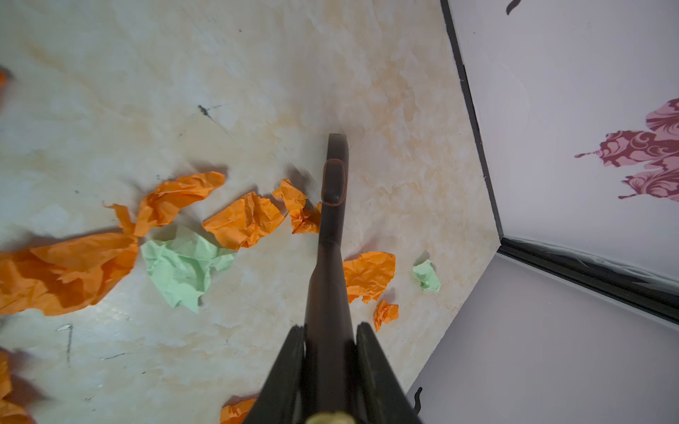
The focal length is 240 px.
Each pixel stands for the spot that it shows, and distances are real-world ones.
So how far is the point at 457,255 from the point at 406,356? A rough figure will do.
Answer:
20 cm
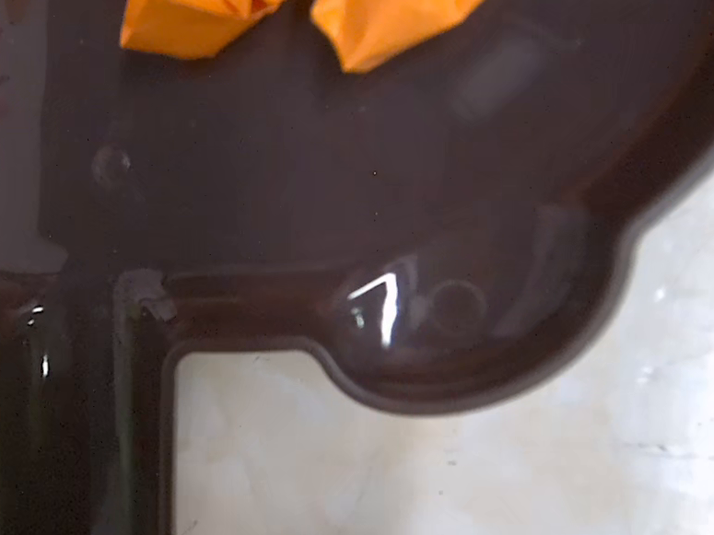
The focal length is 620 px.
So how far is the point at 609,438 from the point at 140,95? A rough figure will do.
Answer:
11 cm
